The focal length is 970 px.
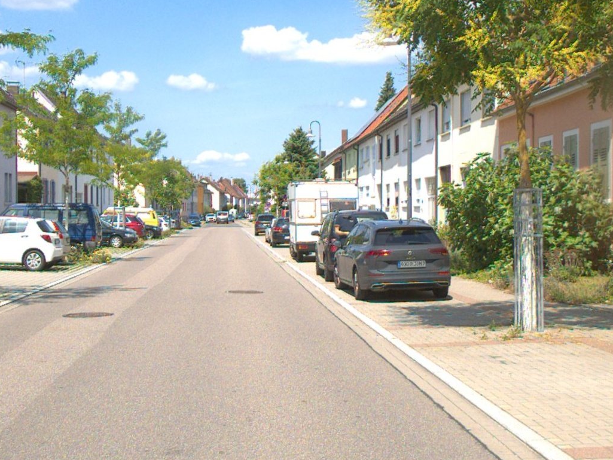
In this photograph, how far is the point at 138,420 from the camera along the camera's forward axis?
7.39 m

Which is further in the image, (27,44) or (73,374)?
(27,44)

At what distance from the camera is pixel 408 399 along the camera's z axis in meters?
8.54

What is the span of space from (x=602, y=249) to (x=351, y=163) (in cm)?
5694

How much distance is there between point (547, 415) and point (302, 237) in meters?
25.2

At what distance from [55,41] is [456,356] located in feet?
33.5

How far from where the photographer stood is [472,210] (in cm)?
2323

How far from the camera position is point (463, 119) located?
1536 inches

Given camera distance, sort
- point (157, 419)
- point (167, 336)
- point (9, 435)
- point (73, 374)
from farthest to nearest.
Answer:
point (167, 336)
point (73, 374)
point (157, 419)
point (9, 435)

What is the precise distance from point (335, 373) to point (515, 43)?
16.4 feet

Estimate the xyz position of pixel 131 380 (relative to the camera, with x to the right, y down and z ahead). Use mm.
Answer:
(-1658, 1361, 9115)

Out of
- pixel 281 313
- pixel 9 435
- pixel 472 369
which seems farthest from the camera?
pixel 281 313

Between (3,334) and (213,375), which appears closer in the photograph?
(213,375)

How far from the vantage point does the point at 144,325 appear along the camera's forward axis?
13907 mm

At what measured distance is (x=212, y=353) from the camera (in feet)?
36.5

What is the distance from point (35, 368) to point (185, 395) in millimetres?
2077

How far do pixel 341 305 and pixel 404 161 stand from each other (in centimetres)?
3534

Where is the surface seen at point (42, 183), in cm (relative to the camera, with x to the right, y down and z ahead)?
(-1714, -287, 6150)

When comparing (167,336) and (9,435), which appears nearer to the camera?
(9,435)

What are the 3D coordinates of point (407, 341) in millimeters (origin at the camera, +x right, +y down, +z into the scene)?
(1298, 1376, 12643)

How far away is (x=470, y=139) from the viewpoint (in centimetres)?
3726

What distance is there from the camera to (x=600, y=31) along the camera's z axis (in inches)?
531

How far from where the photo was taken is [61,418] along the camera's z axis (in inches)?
282
